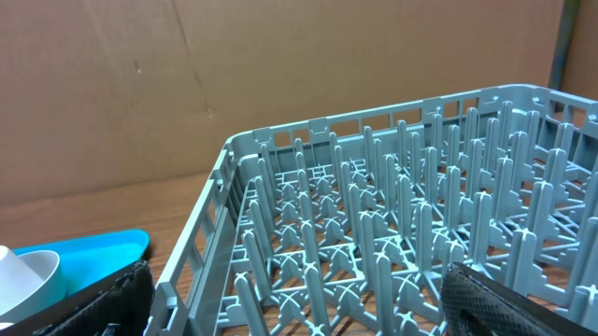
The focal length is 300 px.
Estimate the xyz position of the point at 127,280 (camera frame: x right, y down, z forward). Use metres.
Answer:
(-0.046, 0.031, 0.081)

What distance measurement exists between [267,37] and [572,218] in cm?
49.8

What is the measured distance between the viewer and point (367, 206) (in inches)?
16.63

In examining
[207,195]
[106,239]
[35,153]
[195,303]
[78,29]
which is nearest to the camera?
[195,303]

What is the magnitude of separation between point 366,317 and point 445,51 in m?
0.489

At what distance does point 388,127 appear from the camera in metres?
0.521

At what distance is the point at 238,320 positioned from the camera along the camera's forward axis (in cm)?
28.0

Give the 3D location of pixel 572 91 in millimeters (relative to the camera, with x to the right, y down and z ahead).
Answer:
(509, -140, 554)

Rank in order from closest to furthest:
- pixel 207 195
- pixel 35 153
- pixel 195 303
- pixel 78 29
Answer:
1. pixel 195 303
2. pixel 207 195
3. pixel 78 29
4. pixel 35 153

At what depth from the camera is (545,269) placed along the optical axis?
288 millimetres

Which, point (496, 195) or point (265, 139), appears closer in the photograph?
point (496, 195)

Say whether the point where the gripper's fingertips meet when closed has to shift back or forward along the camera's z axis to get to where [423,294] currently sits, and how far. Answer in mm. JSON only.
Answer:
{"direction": "forward", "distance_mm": 189}

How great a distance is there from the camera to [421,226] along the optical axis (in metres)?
0.275

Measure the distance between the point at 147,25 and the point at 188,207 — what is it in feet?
1.054

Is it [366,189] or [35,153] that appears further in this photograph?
[35,153]

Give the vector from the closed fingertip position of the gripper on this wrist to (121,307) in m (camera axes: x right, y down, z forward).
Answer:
(-0.046, 0.002, -0.016)

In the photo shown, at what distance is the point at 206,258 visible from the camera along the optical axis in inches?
11.68

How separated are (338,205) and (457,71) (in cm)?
35.3

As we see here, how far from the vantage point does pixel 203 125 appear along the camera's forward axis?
60.0 cm

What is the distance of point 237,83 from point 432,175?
374 millimetres

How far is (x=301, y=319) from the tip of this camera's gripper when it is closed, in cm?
20.2

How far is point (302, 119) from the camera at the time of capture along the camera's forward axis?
598 mm

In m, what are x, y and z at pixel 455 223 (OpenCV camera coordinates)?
(0.177, 0.063, 0.336)

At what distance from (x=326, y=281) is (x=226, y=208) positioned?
0.516ft

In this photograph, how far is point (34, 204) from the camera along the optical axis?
0.652 m

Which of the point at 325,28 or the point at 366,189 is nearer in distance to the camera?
the point at 366,189

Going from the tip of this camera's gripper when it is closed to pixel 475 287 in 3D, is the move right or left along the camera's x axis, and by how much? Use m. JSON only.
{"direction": "right", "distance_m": 0.046}
